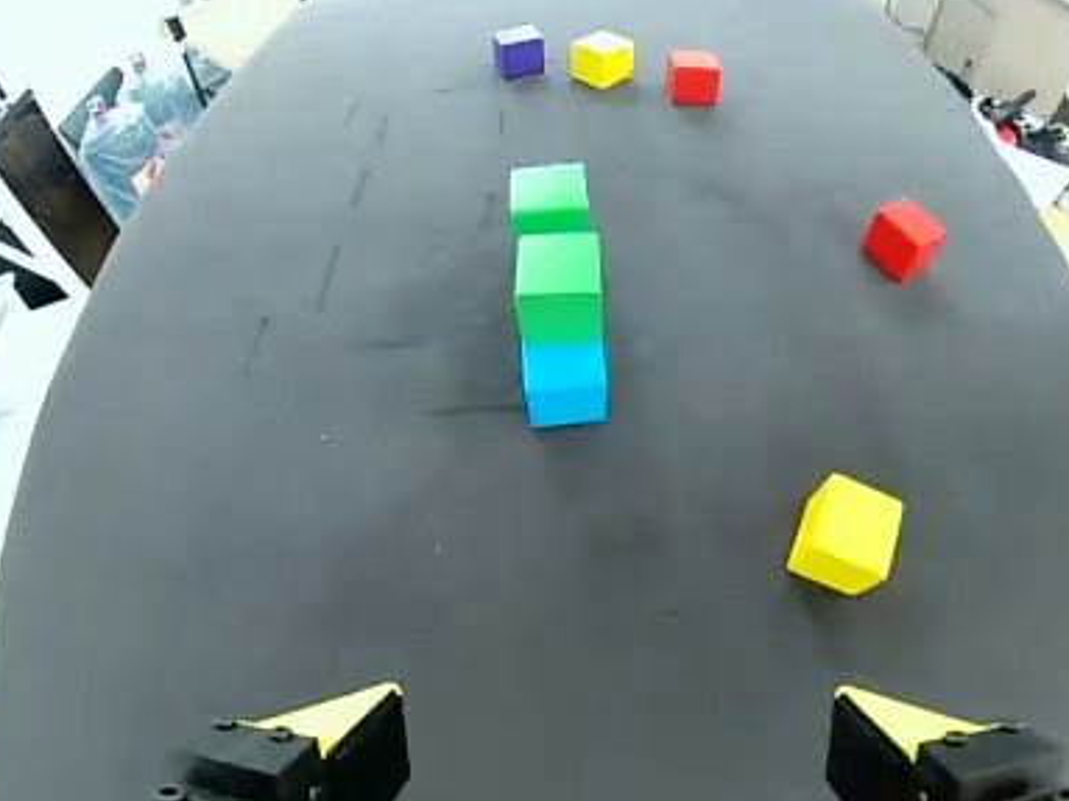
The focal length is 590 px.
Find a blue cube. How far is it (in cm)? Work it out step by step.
Pixel: (562, 372)
Edges: (526, 386), (607, 382)
Apparent size = √((607 - 526)² + (386 - 382)²) = 81 px
Actual size ≈ 3.0 cm
Distance from the camera = focal length × actual size / apparent size = 590 × 3.0 / 81 = 21.9 cm
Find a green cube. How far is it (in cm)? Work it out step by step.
Pixel: (554, 266)
Edges: (514, 287), (601, 287)
Apparent size = 601 - 514 = 87 px
Actual size ≈ 3.0 cm
Distance from the camera = focal length × actual size / apparent size = 590 × 3.0 / 87 = 20.3 cm
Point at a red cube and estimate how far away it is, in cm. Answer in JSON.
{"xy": [902, 244], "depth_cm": 25.8}
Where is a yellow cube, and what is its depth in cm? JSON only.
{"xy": [847, 540], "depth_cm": 19.2}
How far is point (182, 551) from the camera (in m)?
0.21
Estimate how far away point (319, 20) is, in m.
0.43
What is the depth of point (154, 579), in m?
0.21
